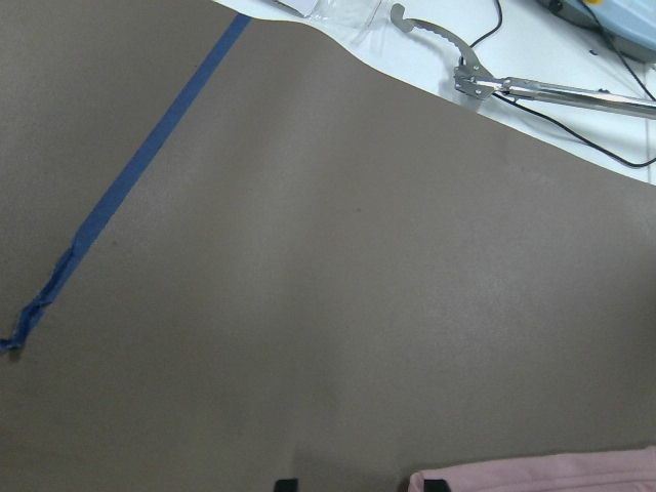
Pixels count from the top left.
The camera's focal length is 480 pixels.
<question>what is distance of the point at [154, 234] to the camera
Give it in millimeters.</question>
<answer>Maybe 241 millimeters.</answer>
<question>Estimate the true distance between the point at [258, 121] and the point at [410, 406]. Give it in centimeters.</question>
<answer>I get 18.4 centimeters.</answer>
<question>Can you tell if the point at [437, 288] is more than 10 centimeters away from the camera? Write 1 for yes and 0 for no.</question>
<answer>1</answer>
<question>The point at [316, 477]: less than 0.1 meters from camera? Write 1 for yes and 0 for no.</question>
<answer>0</answer>
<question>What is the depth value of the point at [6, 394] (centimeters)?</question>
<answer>Approximately 19.4 centimeters.</answer>
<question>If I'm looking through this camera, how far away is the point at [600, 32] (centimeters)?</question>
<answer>That's 61.8 centimeters.</answer>
